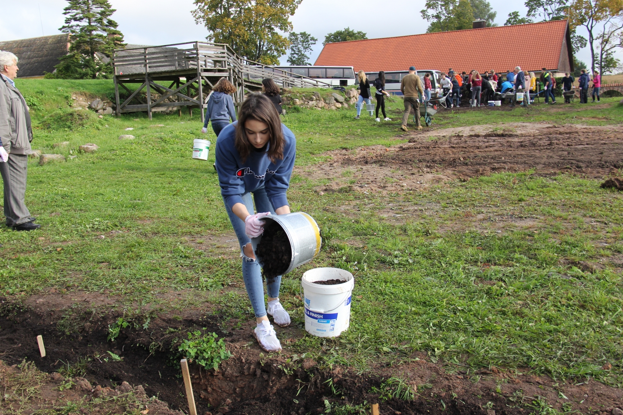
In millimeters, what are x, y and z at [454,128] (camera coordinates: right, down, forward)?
(4532, -2505, 13519)

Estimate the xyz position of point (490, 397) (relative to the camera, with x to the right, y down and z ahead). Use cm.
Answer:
(101, 107, 240)

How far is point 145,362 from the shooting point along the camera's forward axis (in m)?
3.13

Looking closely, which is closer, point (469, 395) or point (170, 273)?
point (469, 395)

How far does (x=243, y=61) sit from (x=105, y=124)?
735cm

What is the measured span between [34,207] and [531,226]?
276 inches

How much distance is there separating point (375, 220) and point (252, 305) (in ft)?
9.44

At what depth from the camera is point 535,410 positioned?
228 centimetres

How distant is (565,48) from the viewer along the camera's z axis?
1377 inches

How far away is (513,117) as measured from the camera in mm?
15561

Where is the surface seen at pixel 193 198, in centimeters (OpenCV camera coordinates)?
(-196, -16, 706)

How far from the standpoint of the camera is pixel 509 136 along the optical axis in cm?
1141

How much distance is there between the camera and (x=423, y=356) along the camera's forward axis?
2.78m

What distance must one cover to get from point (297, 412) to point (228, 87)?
5.79 metres

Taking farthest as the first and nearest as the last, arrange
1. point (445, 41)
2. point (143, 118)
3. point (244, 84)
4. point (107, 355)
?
point (445, 41), point (244, 84), point (143, 118), point (107, 355)

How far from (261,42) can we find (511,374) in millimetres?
38025

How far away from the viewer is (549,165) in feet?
25.6

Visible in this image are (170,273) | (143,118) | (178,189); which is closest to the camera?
(170,273)

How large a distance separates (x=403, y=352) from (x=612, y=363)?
1.24 metres

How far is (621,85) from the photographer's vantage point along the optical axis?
30.3 m

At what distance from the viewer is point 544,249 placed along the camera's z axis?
165 inches

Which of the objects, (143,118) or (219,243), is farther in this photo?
(143,118)

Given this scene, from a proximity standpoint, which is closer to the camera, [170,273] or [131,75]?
[170,273]
